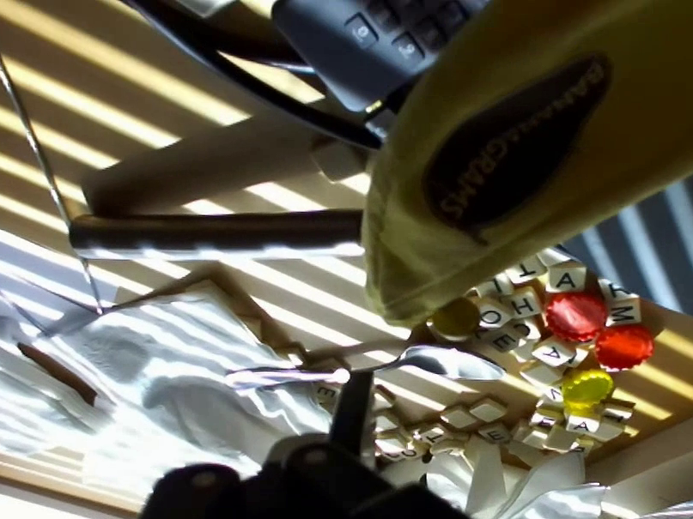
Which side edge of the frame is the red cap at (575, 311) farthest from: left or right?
left
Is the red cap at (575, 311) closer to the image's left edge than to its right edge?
no
